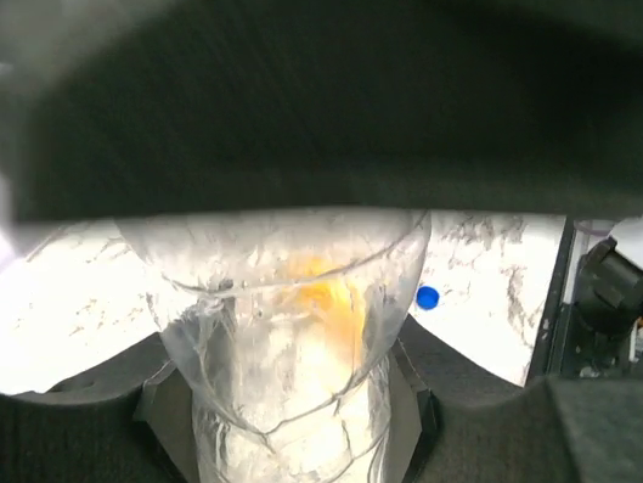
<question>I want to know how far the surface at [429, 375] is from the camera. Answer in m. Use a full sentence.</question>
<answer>The surface at [429, 375] sits 0.080 m from the camera.</answer>
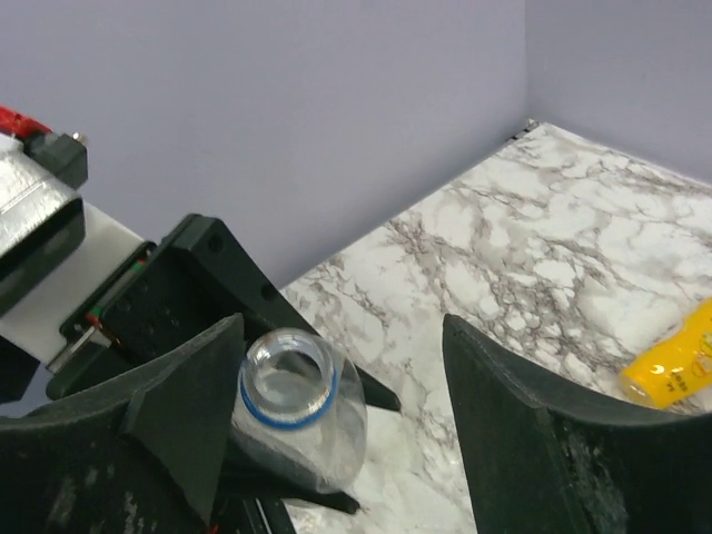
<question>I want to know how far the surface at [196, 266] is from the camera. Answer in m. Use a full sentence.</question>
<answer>The surface at [196, 266] sits 0.179 m from the camera.</answer>
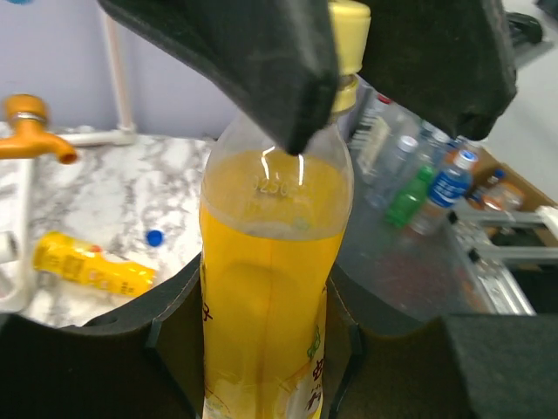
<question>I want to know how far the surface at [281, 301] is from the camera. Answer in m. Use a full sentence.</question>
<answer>The surface at [281, 301] sits 0.092 m from the camera.</answer>
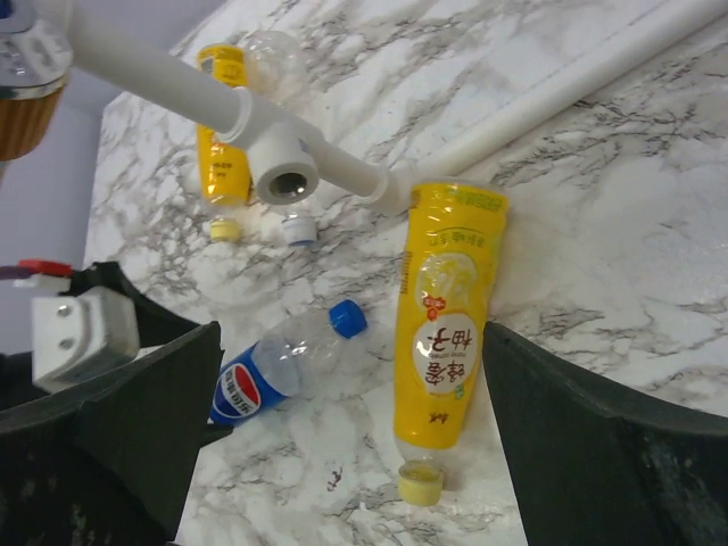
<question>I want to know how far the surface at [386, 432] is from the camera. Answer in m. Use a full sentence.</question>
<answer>The surface at [386, 432] sits 0.358 m from the camera.</answer>
